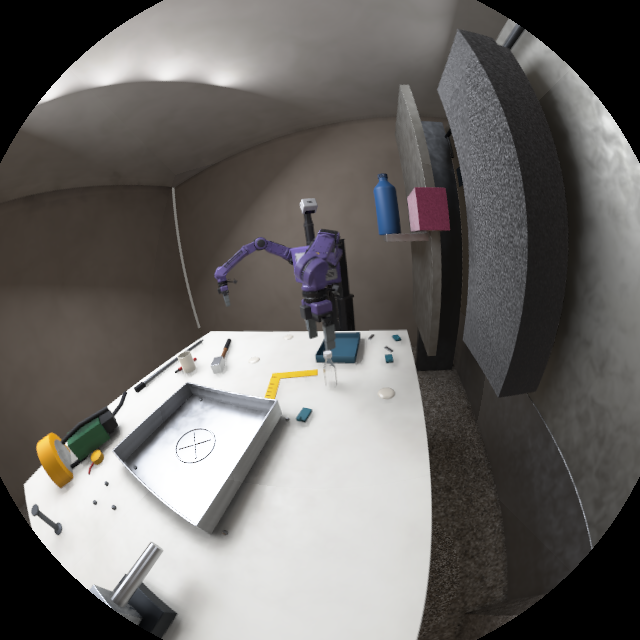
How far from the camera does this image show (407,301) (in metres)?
2.110

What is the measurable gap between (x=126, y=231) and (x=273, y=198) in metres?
1.877

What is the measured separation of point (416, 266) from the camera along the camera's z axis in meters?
1.387

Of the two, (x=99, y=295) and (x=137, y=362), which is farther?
(x=137, y=362)

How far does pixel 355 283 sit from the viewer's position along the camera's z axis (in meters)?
2.192

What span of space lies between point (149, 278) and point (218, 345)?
1993 millimetres

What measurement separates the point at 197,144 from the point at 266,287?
187.8cm

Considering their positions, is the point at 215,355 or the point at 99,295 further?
the point at 99,295

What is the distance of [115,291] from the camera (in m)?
1.634

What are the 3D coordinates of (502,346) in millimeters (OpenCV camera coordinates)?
(603, 88, 525)

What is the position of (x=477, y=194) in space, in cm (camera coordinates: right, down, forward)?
(60.0, -47.8, 56.3)

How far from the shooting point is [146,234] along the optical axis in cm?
197.5

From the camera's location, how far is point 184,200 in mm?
2318

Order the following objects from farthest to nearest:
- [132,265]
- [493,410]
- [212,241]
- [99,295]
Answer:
1. [212,241]
2. [132,265]
3. [99,295]
4. [493,410]

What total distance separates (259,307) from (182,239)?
1.635 meters

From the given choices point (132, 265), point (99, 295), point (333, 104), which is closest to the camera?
point (333, 104)

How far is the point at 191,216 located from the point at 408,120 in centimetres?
284.4

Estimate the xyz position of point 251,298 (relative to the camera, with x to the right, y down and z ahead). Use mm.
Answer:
(-861, -270, 2598)

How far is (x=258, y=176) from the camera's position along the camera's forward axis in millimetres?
1989

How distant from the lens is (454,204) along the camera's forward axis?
124.5 centimetres

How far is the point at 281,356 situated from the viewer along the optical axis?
36.90 inches

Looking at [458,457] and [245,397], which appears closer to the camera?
[245,397]

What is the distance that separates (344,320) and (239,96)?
6.421 ft
